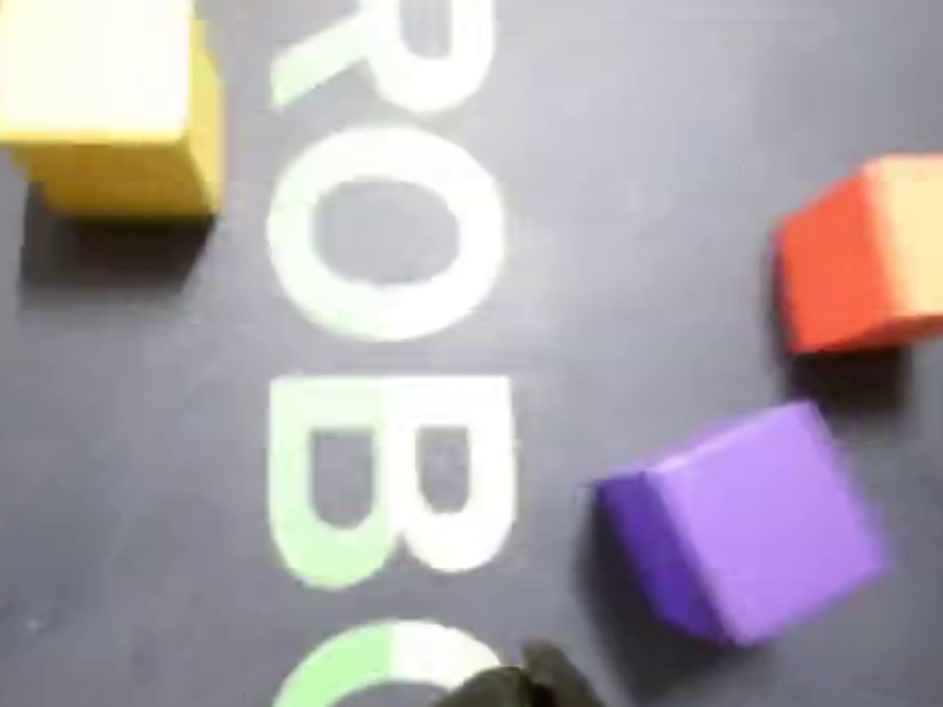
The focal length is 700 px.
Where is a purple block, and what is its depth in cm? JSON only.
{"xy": [750, 518], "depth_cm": 9.6}
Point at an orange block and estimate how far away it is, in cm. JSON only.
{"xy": [907, 250], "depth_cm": 10.5}
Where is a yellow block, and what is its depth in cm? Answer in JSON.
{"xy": [97, 87], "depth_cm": 8.6}
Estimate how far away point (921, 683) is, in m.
0.12
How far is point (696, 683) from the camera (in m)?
0.12
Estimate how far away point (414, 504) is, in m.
0.11
